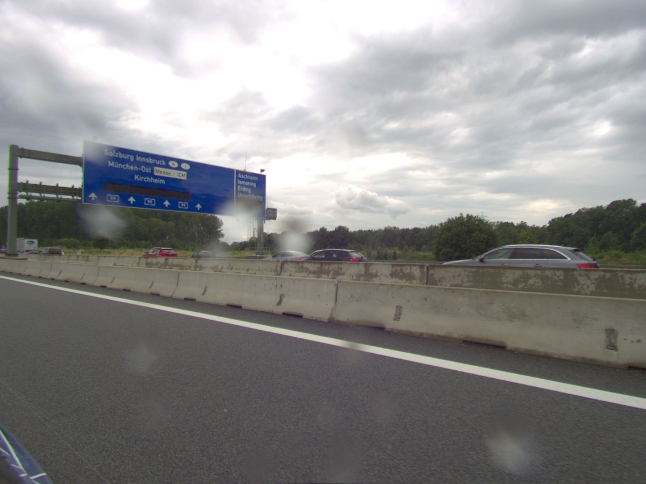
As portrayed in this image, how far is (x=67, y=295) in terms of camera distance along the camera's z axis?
12.9 m

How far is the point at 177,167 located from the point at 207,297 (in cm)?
3652

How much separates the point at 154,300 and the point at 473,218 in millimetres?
53297

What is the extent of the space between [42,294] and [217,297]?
7173 mm

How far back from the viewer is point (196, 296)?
10774mm

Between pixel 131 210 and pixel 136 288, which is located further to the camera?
pixel 131 210

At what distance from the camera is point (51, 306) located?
34.0 feet

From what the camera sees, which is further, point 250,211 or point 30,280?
point 250,211

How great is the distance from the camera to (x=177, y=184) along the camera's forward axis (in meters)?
43.5

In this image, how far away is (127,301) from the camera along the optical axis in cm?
1119

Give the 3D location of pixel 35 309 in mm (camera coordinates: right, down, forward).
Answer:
(-6984, 1597, 9834)

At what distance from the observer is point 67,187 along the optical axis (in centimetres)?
3625

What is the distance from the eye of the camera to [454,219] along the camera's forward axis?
59127mm

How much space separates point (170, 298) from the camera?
11.5 meters

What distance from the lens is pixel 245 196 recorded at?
165 ft

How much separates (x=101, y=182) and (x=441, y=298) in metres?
39.2

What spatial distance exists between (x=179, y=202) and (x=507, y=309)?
42.4m

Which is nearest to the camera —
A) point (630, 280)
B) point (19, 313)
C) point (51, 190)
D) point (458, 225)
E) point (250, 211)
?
point (630, 280)

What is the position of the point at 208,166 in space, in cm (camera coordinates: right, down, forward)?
(-1317, -841, 4642)

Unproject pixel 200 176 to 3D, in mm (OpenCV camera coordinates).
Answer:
(-13827, -7204, 45630)

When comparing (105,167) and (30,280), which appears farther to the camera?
(105,167)

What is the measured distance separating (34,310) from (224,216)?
38.8 m

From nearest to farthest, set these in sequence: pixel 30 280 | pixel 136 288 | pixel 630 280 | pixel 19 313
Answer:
pixel 630 280, pixel 19 313, pixel 136 288, pixel 30 280
